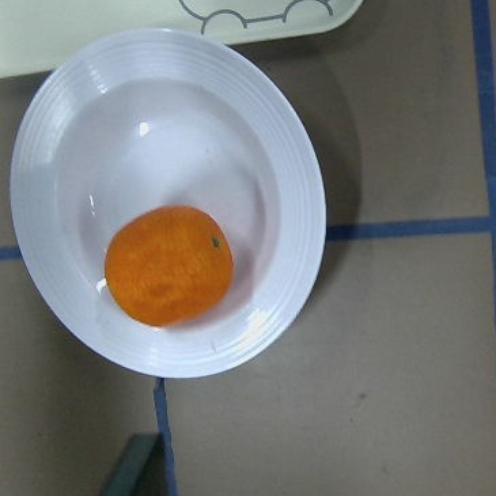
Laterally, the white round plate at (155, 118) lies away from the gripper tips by 4.5 in to the left.
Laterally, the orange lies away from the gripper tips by 3.6 in to the left.
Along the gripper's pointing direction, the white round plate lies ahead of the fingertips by 10.5 in.
